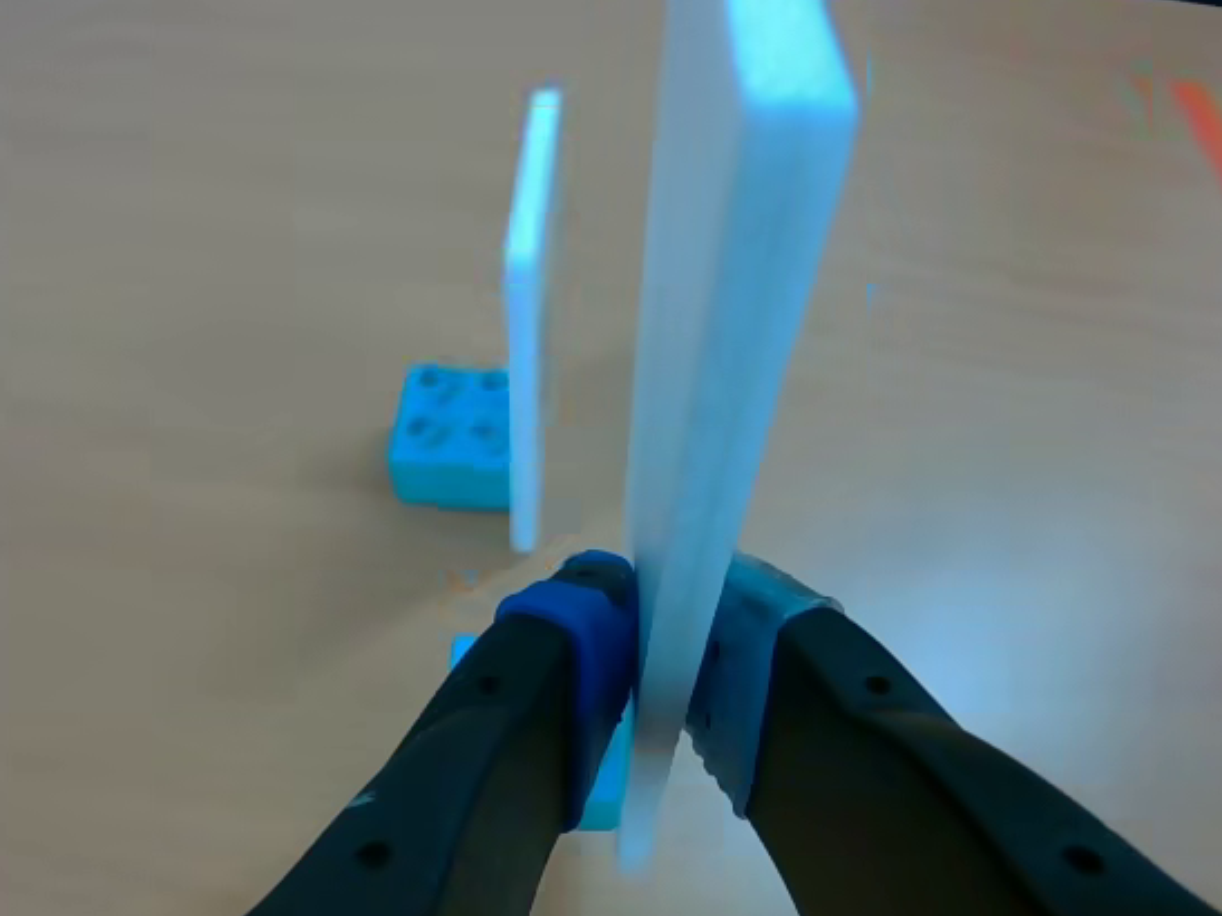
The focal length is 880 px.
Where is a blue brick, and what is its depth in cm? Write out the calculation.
Position in the image: (450, 450)
Edge pixels: (449, 367), (449, 506)
Span in the image = 506 - 367 = 139 px
Actual span ≈ 3.5 cm
Depth = focal length * actual span / span in the image = 880 * 3.5 / 139 = 22.2 cm
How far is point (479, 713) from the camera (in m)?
0.09
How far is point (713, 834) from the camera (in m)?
0.19
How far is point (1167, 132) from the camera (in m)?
0.35
